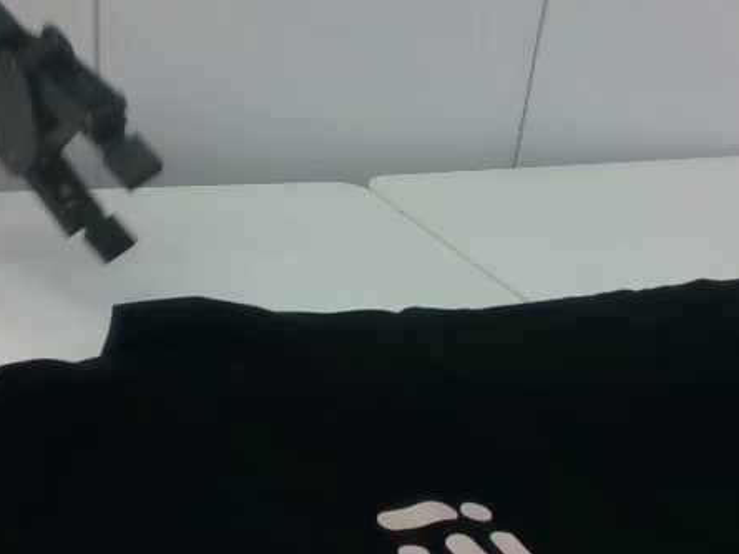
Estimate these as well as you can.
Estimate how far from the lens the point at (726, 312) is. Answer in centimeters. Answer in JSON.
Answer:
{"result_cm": 66.6}
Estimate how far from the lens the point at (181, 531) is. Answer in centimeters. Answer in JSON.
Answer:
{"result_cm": 39.5}
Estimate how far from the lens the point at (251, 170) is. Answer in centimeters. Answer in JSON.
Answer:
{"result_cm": 88.0}
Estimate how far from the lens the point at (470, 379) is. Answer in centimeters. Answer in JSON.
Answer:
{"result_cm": 54.2}
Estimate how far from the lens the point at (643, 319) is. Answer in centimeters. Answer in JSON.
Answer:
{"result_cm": 64.0}
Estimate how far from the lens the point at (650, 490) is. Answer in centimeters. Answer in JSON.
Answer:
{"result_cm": 46.6}
